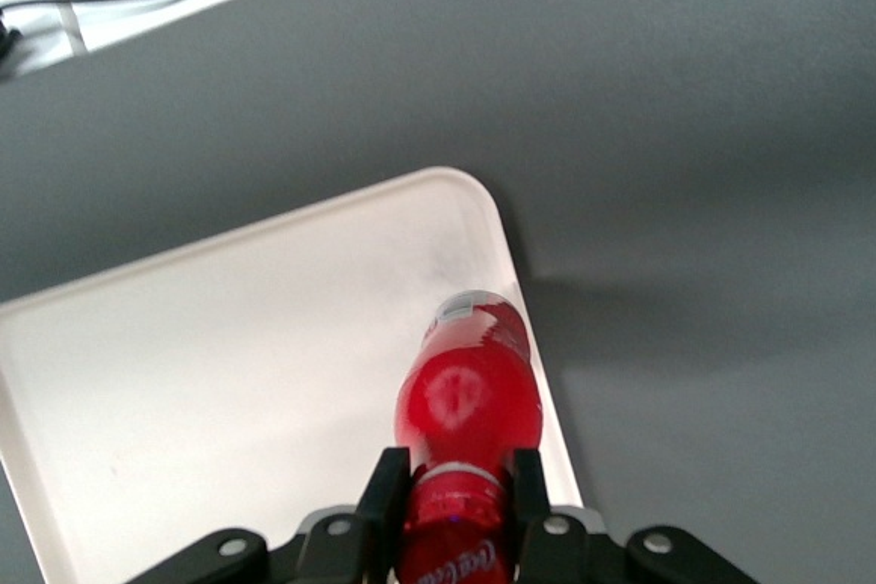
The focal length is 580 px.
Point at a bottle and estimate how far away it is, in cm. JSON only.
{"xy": [468, 408], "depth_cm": 16.0}
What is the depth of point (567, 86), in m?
0.326
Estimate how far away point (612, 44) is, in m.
0.321
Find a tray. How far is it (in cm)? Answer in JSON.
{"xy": [203, 387], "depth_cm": 37.4}
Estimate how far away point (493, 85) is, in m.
0.331
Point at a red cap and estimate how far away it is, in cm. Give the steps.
Position in the image: (455, 568)
Endpoints: (404, 534), (507, 555)
Size in pixels = sqrt((507 - 404)^2 + (555 - 534)^2) = 105 px
Actual size: about 2.2 cm
Distance from the camera = focal length * actual size / size in pixels = 580 * 2.2 / 105 = 12.2 cm
